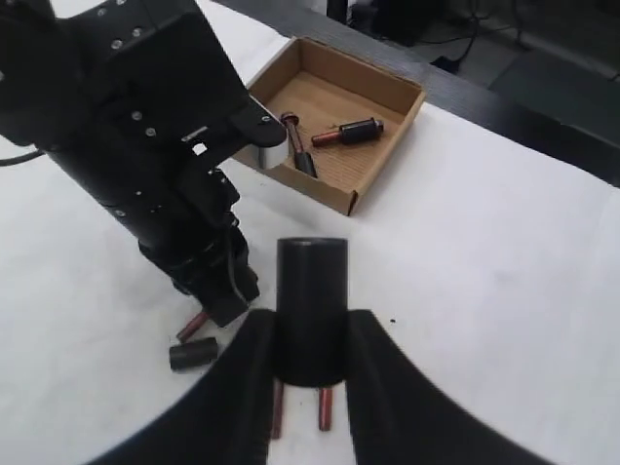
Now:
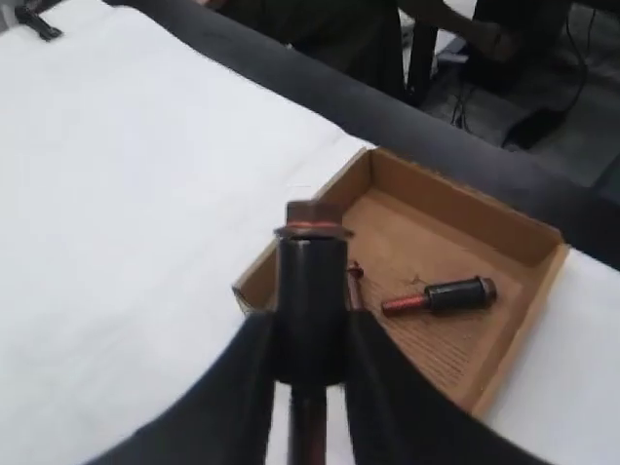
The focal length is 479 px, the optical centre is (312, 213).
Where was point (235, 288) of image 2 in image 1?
hidden
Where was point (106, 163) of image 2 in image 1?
hidden
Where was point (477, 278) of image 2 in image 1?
[372, 118]
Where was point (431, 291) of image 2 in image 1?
[343, 128]
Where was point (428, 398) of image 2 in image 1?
on the gripper
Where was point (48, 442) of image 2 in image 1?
[89, 224]
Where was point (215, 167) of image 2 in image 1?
hidden
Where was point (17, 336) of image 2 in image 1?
[49, 167]
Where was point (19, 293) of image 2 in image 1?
hidden
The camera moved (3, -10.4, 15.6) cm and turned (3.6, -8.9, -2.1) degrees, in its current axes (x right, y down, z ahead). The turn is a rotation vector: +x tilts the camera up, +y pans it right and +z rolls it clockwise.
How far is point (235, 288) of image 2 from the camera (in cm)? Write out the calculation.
Match in image 1: hidden, so can't triangulate
Depth by eye ≈ 29.5 cm
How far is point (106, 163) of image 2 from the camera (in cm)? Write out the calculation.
Match in image 1: hidden, so can't triangulate
Depth by eye ≈ 42.1 cm
